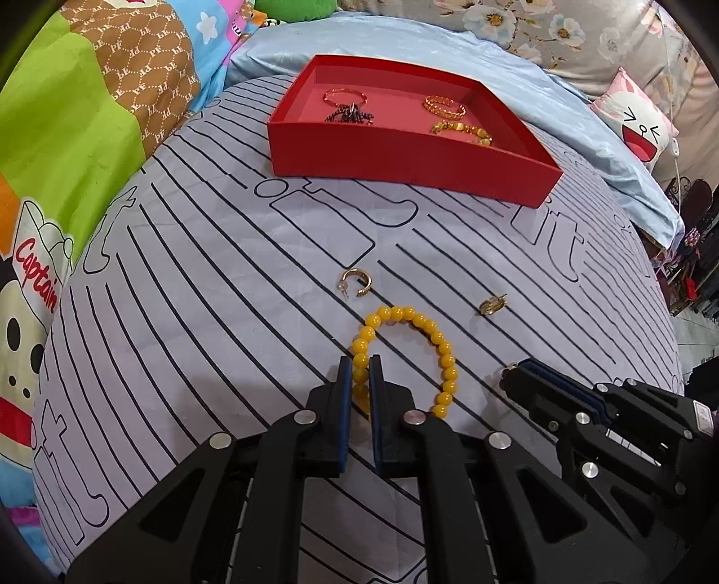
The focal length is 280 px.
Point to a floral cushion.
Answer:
(539,32)

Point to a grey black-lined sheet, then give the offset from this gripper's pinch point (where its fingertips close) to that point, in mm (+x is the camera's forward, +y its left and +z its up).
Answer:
(224, 292), offset (17, 78, 34)

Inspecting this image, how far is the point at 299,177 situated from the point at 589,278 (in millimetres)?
267

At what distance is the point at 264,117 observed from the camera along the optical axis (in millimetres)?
246

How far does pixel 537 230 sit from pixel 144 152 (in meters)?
0.40

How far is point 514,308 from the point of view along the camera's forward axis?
16.4 centimetres

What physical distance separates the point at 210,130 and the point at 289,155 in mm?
140

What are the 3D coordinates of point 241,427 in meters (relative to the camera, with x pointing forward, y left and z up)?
(0.115, 0.058, -0.066)

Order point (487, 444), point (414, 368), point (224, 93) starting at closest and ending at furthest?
point (487, 444), point (414, 368), point (224, 93)

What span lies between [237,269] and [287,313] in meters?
0.04

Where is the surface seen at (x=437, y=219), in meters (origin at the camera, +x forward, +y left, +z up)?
(0.190, -0.056, 0.053)

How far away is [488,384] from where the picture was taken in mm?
139

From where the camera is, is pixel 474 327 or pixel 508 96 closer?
pixel 474 327

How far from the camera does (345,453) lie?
0.07m

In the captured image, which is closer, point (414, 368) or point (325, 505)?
point (325, 505)

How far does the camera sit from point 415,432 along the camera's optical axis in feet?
0.23

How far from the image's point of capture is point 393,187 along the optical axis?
0.20m

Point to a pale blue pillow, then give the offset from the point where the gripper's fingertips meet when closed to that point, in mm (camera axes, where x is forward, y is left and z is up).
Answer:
[561,117], offset (233, -415, 393)

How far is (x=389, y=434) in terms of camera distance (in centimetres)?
7.3

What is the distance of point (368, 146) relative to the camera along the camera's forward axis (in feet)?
0.57
